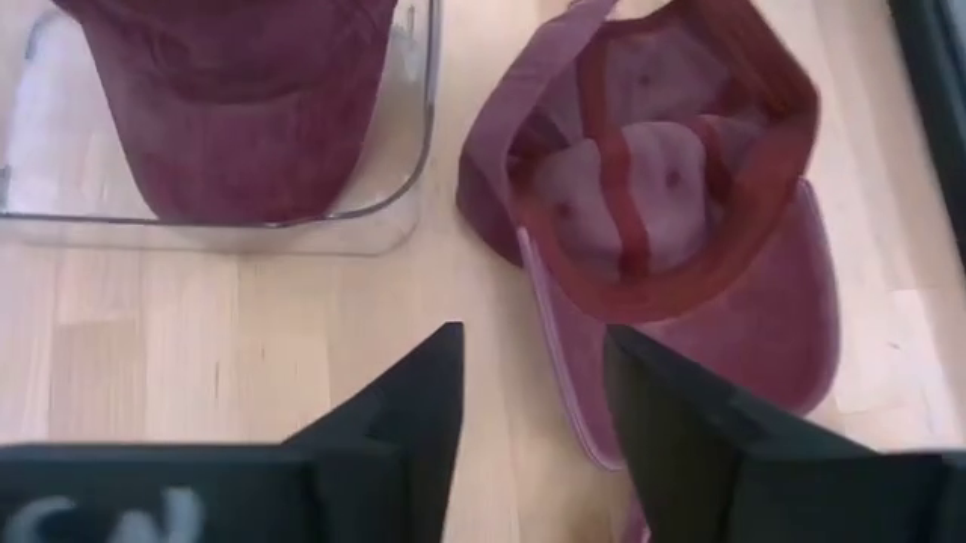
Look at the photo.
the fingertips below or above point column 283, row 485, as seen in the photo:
above
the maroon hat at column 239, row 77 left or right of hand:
left
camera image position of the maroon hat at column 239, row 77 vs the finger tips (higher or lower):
higher
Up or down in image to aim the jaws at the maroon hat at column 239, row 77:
up
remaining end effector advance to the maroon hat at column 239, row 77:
0.122 m
